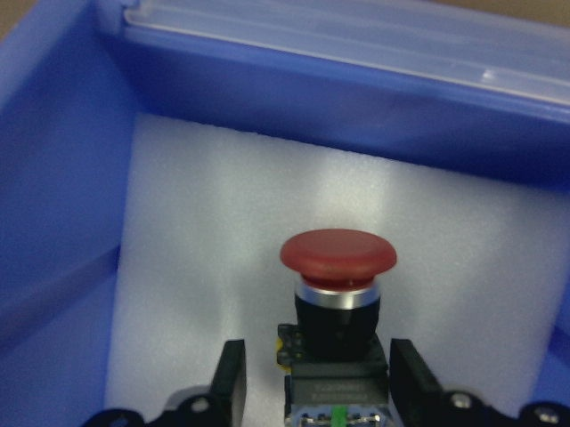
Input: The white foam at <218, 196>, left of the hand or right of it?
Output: Easy: left.
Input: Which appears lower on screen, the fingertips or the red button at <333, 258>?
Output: The fingertips are lower in the 2D image.
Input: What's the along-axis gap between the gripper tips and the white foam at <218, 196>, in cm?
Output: 0.7 cm.
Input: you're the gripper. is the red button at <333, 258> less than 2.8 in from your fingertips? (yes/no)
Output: yes
